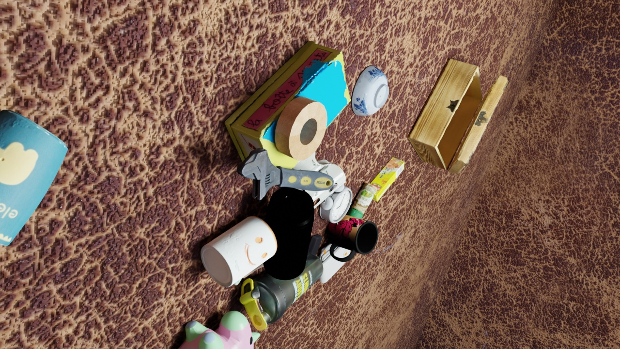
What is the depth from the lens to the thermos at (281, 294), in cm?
94.8
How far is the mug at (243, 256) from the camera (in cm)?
76.2
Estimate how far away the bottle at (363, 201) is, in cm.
117.7
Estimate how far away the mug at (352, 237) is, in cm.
109.2
